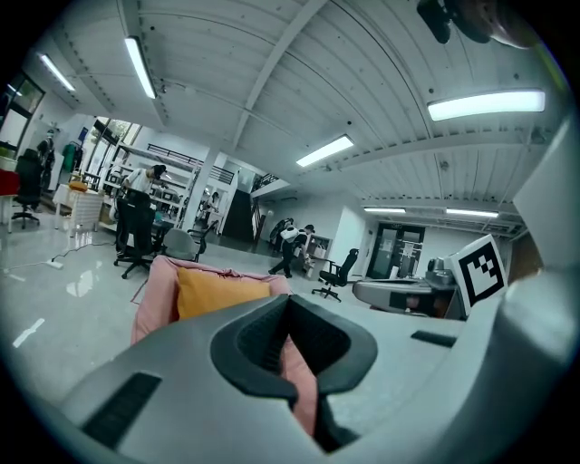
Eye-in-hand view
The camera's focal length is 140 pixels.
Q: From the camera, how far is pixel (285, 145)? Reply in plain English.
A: Pixel (285, 145) has a depth from the camera of 2.58 m.
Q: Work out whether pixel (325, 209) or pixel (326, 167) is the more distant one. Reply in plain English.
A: In this photo, of pixel (325, 209) and pixel (326, 167), the more distant one is pixel (325, 209).
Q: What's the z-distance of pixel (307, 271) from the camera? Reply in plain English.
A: The z-distance from the camera to pixel (307, 271) is 3.79 m.
